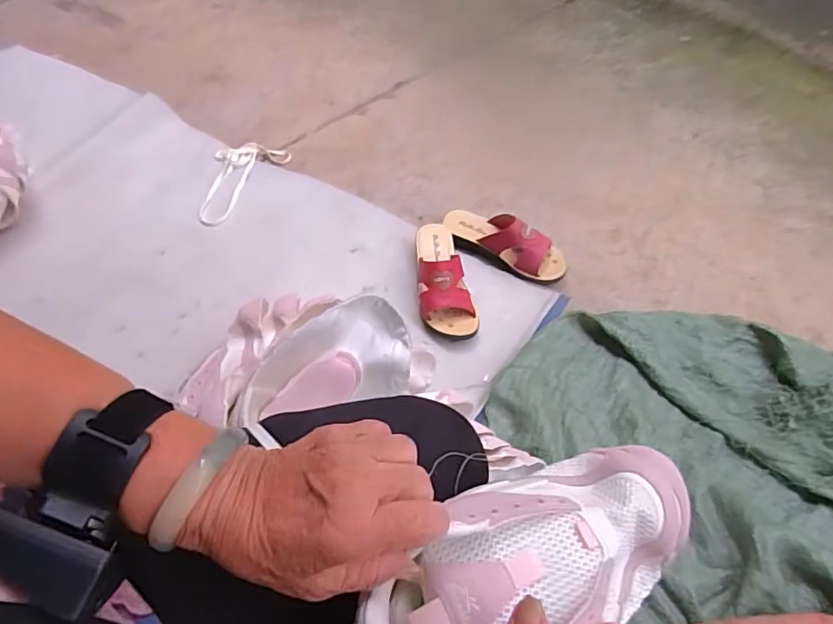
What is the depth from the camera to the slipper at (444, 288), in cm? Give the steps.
Edge pixels: (423, 225), (458, 339)
Physical span parallel to the image plane ~ 19.3 cm
Span in the image = sqrt((458 - 423)**2 + (339 - 225)**2) = 119 px
Focal length ~ 540 px
Depth = focal length * physical span / span in the image = 540 * 19.3 / 119 = 87.6 cm
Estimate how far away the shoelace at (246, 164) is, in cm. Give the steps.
Edge pixels: (201, 224), (284, 149)
Physical span parallel to the image plane ~ 22.3 cm
Span in the image = sqrt((284 - 201)**2 + (224 - 149)**2) = 112 px
Depth = focal length * physical span / span in the image = 540 * 22.3 / 112 = 107.5 cm
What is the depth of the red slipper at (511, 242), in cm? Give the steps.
Edge pixels: (448, 212), (565, 272)
Physical span parallel to the image plane ~ 22.7 cm
Span in the image = sqrt((565 - 448)**2 + (272 - 212)**2) = 131 px
Depth = focal length * physical span / span in the image = 540 * 22.7 / 131 = 93.6 cm
